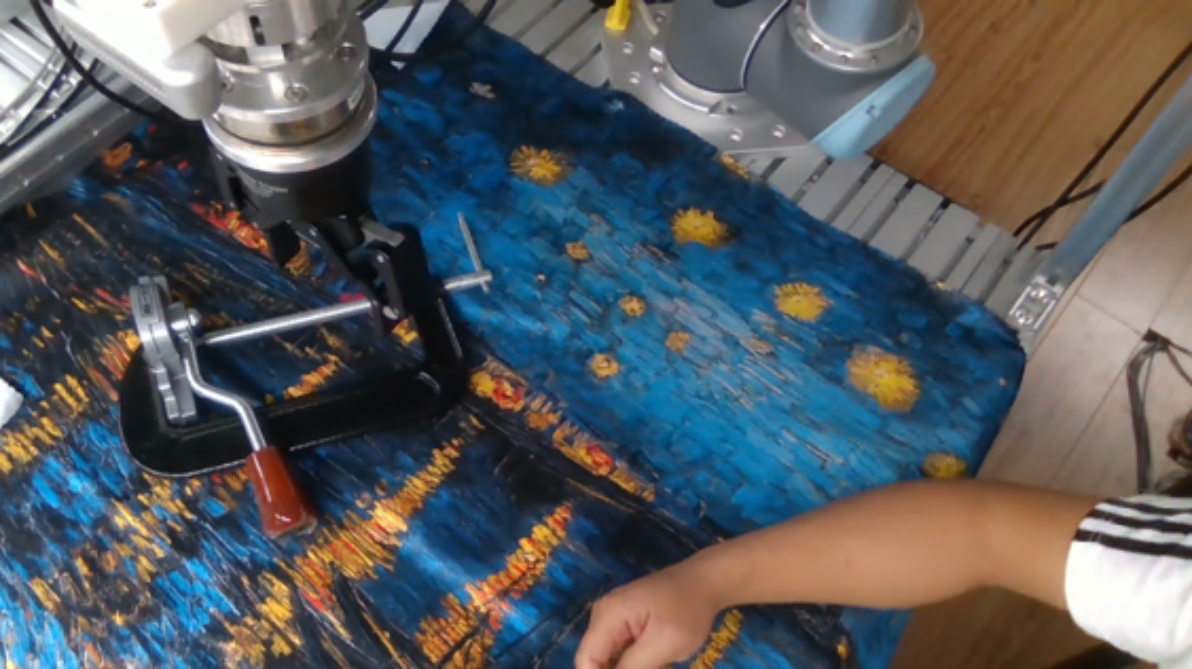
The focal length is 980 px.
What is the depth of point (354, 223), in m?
0.544
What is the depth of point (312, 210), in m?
0.522
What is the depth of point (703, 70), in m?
0.974
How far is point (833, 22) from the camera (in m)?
0.805
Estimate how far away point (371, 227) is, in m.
0.545
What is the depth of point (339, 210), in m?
0.531
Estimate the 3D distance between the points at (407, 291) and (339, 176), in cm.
9.0
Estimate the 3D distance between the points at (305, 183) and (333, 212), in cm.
2.9
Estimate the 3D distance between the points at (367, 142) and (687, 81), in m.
0.565
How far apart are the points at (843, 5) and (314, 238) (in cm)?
49.1
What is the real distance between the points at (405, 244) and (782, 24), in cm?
51.7
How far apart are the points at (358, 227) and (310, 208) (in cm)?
3.6
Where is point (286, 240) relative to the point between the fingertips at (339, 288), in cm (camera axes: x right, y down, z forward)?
-3.4, -3.2, -0.2
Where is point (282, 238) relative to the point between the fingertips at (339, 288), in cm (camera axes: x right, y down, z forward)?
-3.6, -3.3, -0.7
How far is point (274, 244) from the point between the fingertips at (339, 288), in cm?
5.0
